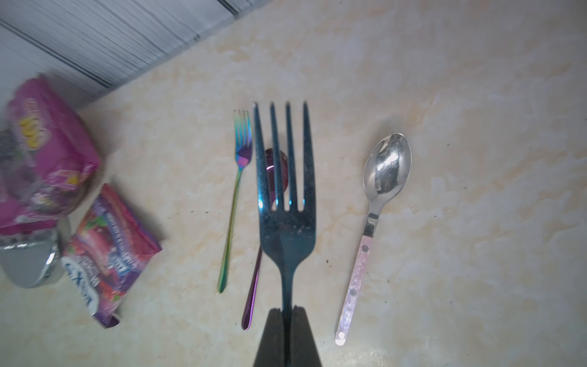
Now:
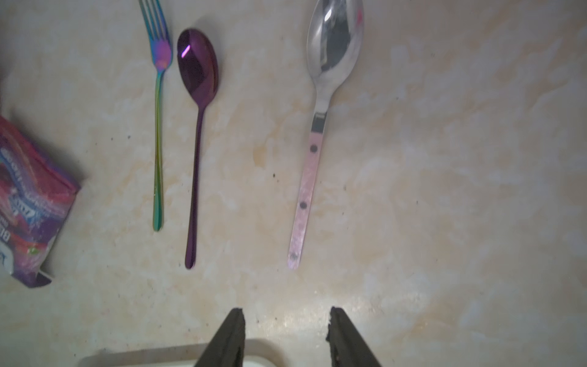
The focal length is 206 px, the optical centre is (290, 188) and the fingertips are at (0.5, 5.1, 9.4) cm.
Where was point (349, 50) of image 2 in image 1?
[399, 184]
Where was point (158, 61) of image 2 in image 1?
[239, 160]
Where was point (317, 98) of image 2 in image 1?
[369, 208]
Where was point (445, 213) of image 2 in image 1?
[475, 315]
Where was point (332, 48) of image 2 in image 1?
[386, 182]
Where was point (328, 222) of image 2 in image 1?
[372, 307]
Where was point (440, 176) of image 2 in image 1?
[471, 284]
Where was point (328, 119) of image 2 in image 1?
[378, 225]
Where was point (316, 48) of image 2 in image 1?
[373, 181]
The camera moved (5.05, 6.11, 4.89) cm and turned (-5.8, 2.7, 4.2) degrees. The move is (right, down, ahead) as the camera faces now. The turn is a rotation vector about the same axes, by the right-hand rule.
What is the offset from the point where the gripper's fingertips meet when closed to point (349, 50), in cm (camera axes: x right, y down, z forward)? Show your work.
Same point in image 1: (399, 184)
Lens distortion: small, but non-square pixels can throw off triangulation
Estimated depth ~ 15.9 cm
Right of the camera ~ 4.6 cm
Down from the camera ~ -9.9 cm
Offset = (right, down, depth) - fingertips = (4.6, -9.9, 15.9) - (0.5, 5.1, 9.4) = (4.1, -15.0, 6.5) cm
If I closed now, would that point be between the fingertips? no
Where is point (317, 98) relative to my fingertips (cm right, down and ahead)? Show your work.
Same point in image 1: (369, 208)
Lens distortion: small, but non-square pixels can throw off triangulation
Estimated depth ~ 17.4 cm
Right of the camera ~ 2.3 cm
Down from the camera ~ -7.1 cm
Offset = (right, down, depth) - fingertips = (2.3, -7.1, 17.4) - (0.5, 5.1, 9.4) = (1.8, -12.2, 8.0) cm
If I closed now, would that point be between the fingertips? no
